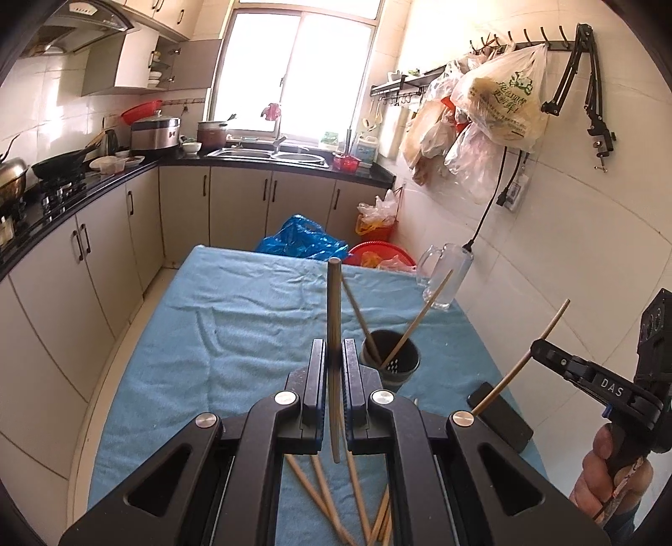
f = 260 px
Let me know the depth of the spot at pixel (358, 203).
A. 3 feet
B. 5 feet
B
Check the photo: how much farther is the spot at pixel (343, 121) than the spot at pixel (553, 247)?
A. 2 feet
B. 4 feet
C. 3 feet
B
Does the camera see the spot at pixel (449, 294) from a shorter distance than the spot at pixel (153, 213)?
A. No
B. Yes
B
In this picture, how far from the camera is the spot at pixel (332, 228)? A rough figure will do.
5 feet
